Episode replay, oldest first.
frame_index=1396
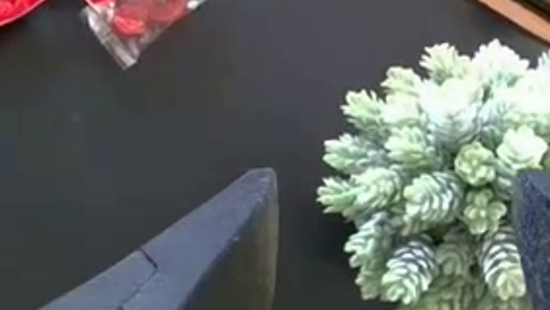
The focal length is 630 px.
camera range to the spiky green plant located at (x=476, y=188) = 10.4 inches.
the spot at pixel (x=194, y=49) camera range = 14.8 inches.
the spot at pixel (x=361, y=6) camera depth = 15.7 inches.
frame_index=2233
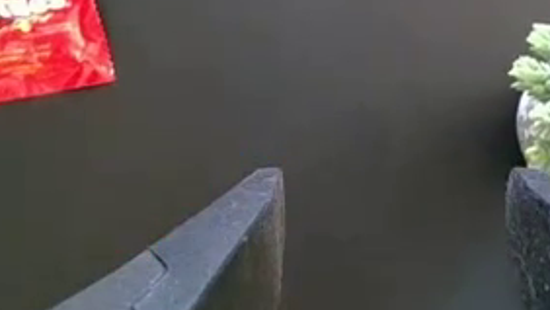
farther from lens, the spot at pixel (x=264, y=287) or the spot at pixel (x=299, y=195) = The spot at pixel (x=299, y=195).
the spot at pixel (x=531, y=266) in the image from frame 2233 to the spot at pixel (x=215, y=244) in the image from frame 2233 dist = 1.9 inches.
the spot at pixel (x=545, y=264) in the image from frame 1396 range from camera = 3.6 inches.
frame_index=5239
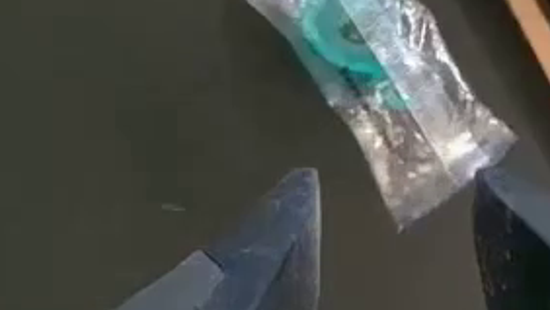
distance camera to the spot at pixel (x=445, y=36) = 6.7 inches.
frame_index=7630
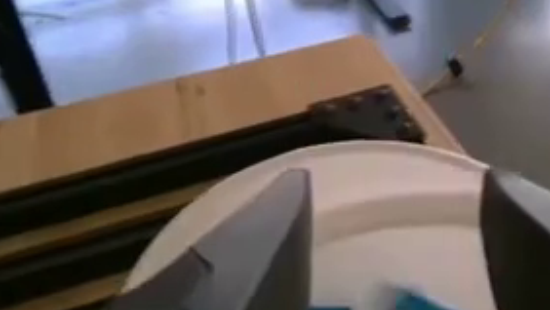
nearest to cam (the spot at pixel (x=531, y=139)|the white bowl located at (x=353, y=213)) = The white bowl located at (x=353, y=213).
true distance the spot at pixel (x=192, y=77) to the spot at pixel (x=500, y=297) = 17.4 inches.
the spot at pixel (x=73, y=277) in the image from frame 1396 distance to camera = 13.9 inches.
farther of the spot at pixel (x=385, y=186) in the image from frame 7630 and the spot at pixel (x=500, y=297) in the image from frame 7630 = The spot at pixel (x=385, y=186) in the image from frame 7630.
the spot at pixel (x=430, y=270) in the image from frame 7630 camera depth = 10.5 inches.
